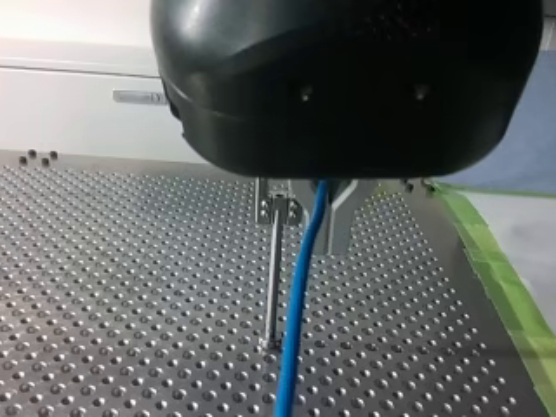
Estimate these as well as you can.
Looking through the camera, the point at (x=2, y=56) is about 117.9 centimetres away.
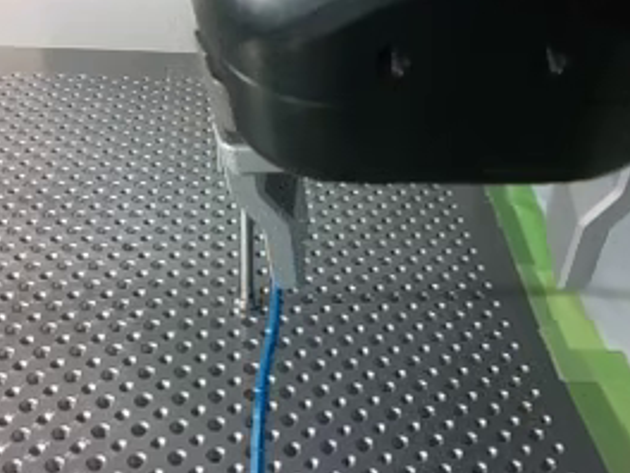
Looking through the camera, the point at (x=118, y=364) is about 43.7 centimetres away.
